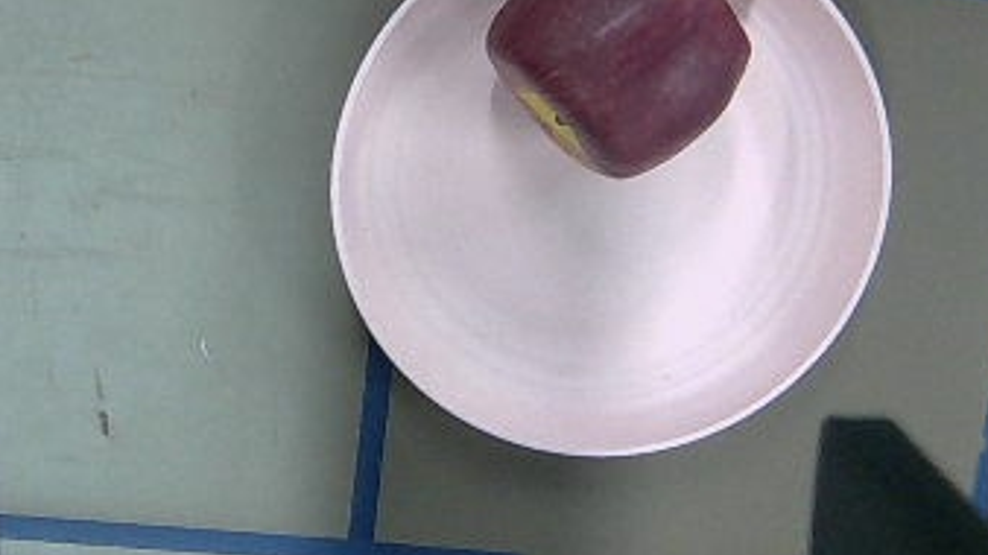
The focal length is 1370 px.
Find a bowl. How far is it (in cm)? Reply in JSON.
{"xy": [580, 311], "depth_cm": 50.9}
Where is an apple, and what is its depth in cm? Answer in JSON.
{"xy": [624, 54], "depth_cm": 42.1}
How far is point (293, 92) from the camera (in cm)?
50.0
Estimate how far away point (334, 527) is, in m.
0.53
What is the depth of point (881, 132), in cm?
47.8
